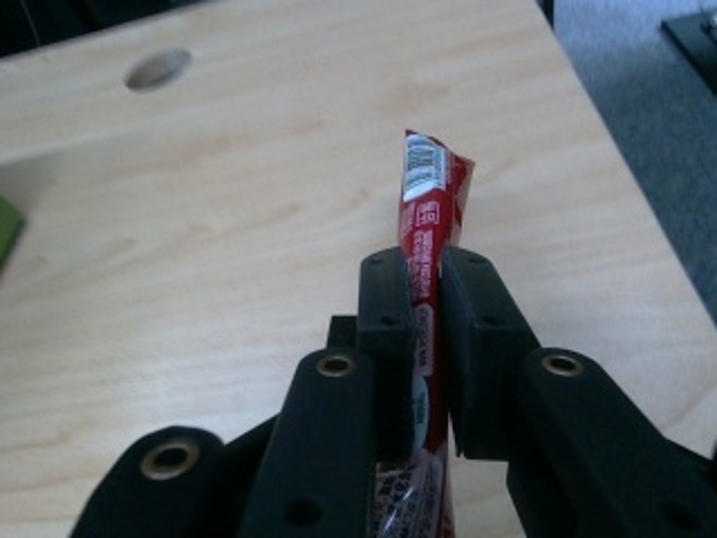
> Straight-line distance, the spot at pixel (675, 438) to the spot at pixel (211, 128) (centimeters)?
Approx. 26.3 cm
> Straight-line distance, the spot at pixel (247, 252) to the spot at pixel (541, 330) (centimeters)?
Approx. 12.7 cm
> Straight-line distance, the spot at pixel (543, 485) to the spot at pixel (664, 142) (centimeters)?
Approx. 114.8 cm
> Check whether the spot at pixel (211, 128) lies at a greater depth than the spot at pixel (34, 406).
Yes
